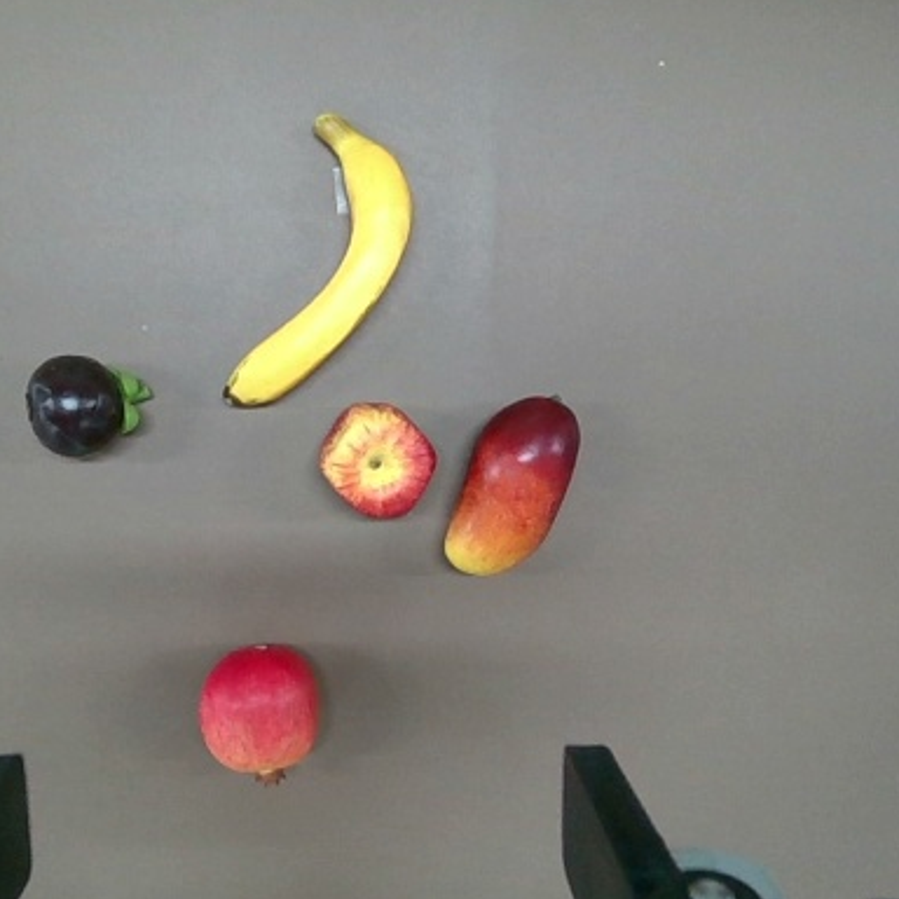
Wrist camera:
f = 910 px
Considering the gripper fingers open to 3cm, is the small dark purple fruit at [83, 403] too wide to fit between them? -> yes
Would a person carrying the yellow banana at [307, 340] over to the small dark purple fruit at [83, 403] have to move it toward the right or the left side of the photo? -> left
